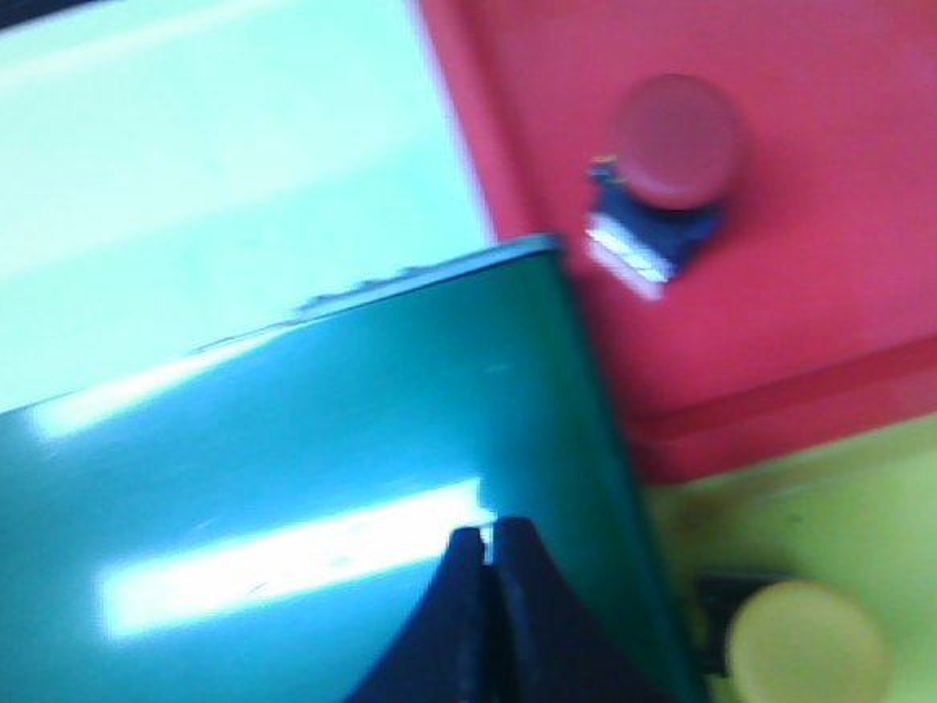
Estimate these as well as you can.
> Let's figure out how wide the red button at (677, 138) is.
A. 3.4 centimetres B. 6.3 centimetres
A. 3.4 centimetres
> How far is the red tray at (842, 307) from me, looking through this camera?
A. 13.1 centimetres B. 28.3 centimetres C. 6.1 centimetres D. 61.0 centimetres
B. 28.3 centimetres
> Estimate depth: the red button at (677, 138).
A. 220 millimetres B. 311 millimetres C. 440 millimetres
A. 220 millimetres
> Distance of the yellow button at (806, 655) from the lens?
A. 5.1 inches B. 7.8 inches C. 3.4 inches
B. 7.8 inches
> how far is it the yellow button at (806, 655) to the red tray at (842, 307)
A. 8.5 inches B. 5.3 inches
B. 5.3 inches
